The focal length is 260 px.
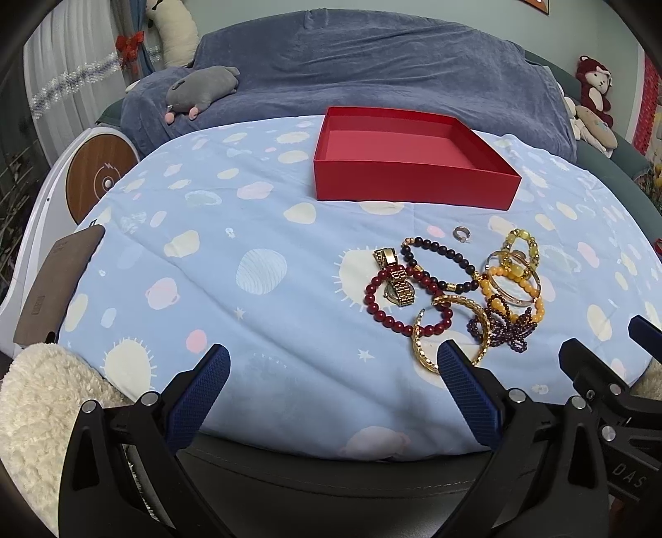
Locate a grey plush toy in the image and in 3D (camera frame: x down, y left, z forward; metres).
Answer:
(203, 88), at (-0.815, 0.581, 0.830)

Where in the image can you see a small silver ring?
[458, 234]

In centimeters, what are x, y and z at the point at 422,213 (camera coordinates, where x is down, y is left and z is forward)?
(-5.8, -9.5, 25.2)

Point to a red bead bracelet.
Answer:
(399, 326)

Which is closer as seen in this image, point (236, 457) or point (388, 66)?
point (236, 457)

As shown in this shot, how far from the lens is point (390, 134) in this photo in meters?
0.405

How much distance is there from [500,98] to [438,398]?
4.820 ft

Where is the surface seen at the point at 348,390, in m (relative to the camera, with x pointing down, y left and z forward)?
(0.075, -0.010, 0.143)

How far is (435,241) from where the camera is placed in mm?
218

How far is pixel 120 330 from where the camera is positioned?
16.6cm

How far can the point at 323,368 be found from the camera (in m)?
0.154

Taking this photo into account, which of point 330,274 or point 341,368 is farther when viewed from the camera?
point 330,274

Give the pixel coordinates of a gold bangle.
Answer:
(451, 330)

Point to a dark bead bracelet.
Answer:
(442,265)

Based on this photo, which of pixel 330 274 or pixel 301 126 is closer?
pixel 330 274

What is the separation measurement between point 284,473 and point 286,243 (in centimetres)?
18.5

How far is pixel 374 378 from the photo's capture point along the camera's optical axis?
0.148 metres

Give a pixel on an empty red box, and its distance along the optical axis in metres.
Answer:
[414, 166], 0.230 metres

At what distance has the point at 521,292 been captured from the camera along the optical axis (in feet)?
0.599

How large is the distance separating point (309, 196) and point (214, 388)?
0.751 feet

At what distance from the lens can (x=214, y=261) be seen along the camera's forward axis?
0.218 metres

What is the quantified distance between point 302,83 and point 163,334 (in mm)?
1322

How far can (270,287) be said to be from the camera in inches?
7.76
